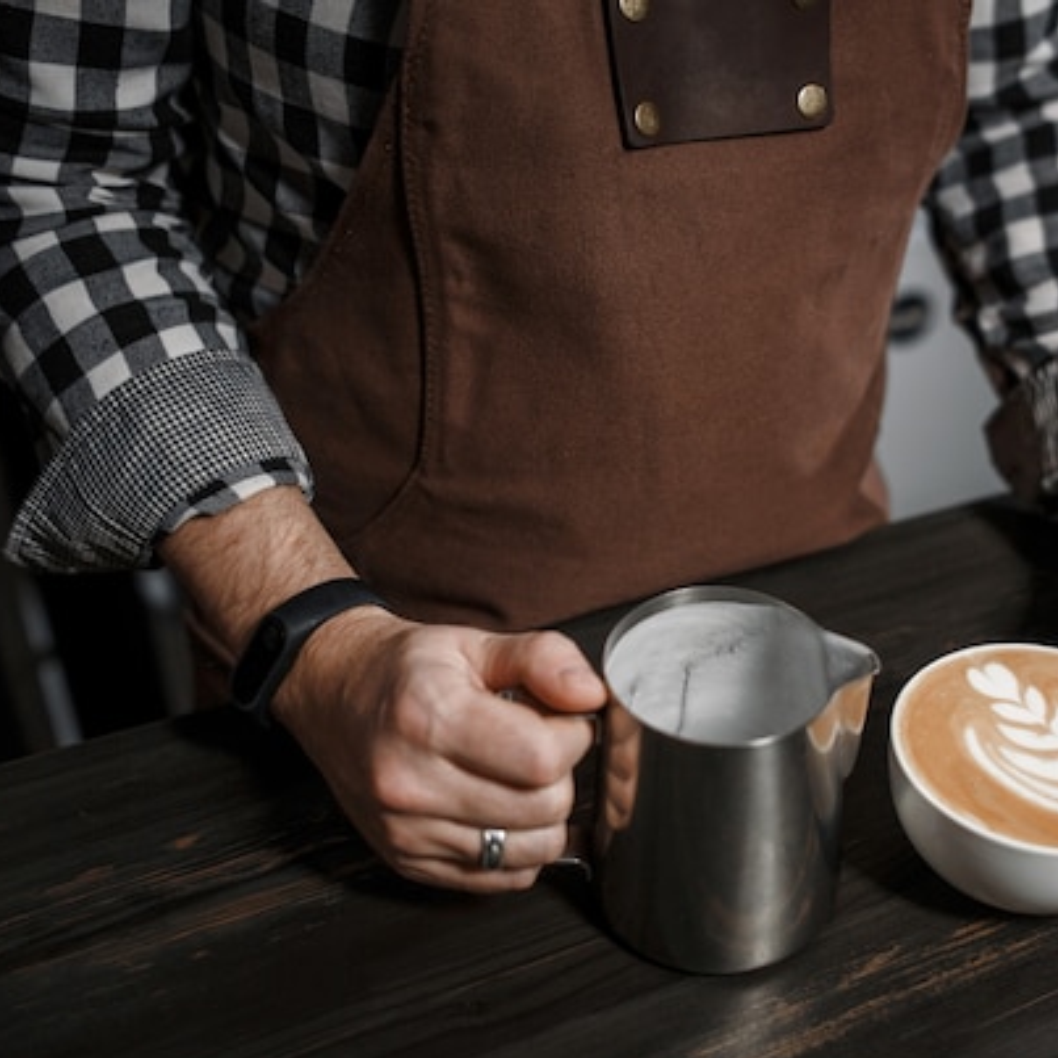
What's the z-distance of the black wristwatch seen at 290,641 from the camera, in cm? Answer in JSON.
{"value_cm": 72.9}
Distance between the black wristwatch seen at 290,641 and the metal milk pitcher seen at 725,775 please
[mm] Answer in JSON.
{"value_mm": 194}
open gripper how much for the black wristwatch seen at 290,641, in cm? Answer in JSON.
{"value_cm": 1.7}
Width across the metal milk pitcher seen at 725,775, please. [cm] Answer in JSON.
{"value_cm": 7.8}
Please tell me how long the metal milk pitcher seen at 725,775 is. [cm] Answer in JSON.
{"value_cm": 12.5}
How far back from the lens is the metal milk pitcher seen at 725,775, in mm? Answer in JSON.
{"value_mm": 620}
